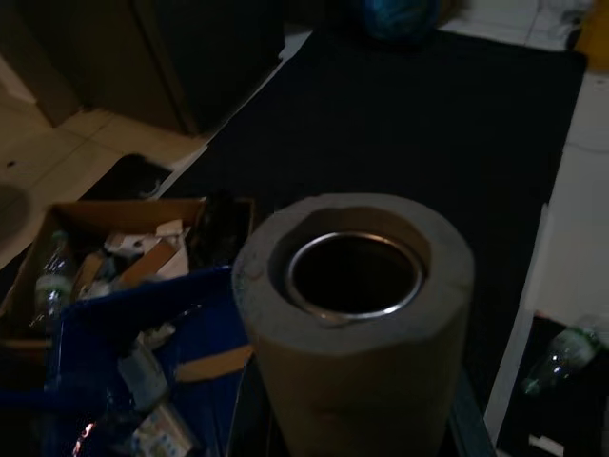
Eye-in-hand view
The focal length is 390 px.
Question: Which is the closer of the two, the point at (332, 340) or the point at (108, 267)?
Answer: The point at (332, 340).

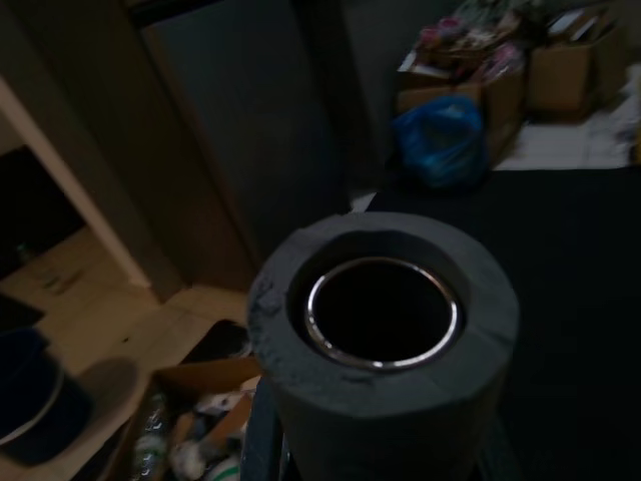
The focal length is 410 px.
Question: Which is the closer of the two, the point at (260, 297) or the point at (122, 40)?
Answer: The point at (260, 297).

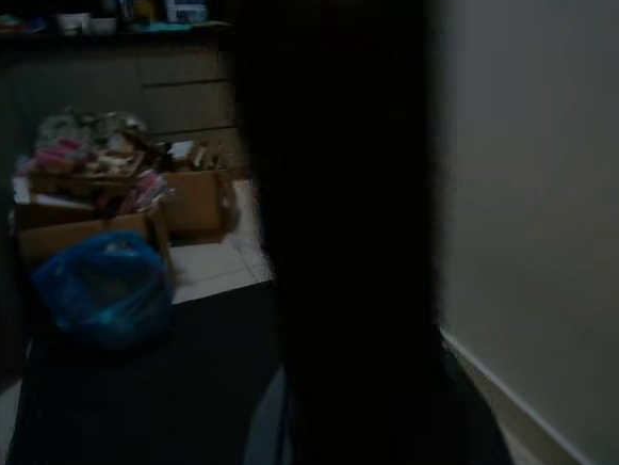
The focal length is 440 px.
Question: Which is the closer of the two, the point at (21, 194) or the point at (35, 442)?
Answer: The point at (35, 442).

